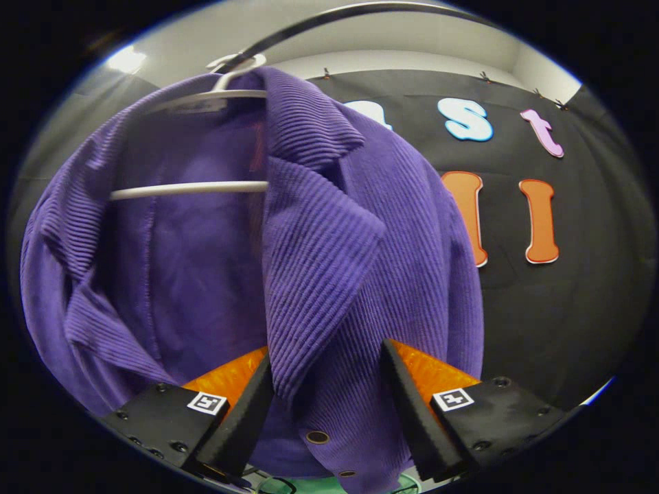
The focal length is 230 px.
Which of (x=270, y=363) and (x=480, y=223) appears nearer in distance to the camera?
(x=270, y=363)

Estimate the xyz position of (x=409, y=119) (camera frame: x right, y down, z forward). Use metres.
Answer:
(0.268, -0.487, 0.589)

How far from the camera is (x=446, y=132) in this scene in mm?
554

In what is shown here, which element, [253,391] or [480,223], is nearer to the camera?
[253,391]

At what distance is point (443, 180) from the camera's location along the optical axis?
1.799ft

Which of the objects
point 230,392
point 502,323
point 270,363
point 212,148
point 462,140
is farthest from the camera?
point 462,140

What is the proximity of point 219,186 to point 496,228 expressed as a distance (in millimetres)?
665

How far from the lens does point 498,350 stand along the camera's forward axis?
433mm

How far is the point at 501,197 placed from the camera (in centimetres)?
49.8

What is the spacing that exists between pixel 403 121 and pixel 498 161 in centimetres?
34.7

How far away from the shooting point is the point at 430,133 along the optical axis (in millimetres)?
568

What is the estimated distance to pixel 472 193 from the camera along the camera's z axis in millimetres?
523

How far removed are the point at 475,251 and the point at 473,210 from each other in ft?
0.43

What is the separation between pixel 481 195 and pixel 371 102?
526 mm

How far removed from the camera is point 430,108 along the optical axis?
57.2 cm

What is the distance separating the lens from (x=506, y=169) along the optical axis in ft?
1.63

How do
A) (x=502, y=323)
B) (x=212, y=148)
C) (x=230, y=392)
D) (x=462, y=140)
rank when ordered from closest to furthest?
(x=230, y=392) < (x=212, y=148) < (x=502, y=323) < (x=462, y=140)

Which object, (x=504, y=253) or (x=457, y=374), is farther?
(x=504, y=253)

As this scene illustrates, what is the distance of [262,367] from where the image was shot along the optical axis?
97 millimetres

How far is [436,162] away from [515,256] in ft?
1.30

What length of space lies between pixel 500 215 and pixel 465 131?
33.8cm

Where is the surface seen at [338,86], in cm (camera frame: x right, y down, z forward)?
(3.6, -74.5, 66.7)

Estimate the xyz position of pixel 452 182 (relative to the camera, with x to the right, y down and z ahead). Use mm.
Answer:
(356, -215, 541)
